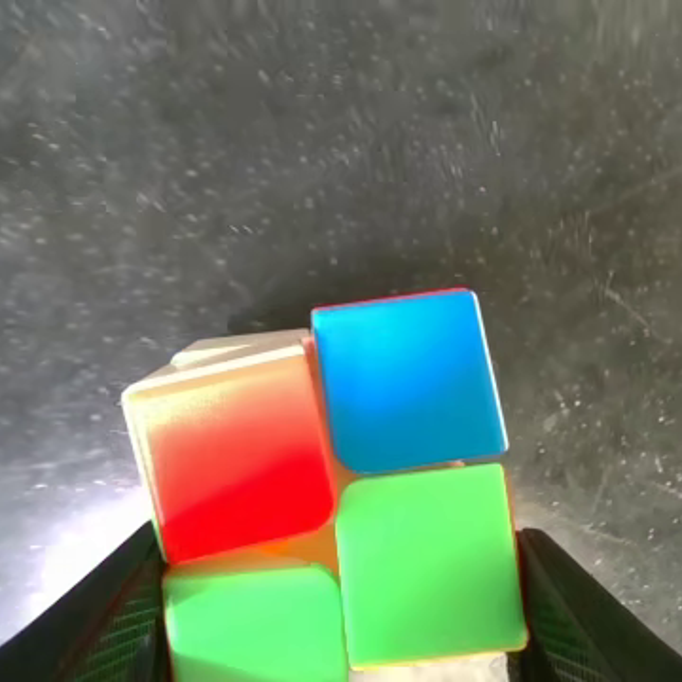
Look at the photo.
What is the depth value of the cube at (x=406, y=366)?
approximately 0.09 m
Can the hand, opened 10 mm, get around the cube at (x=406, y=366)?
no
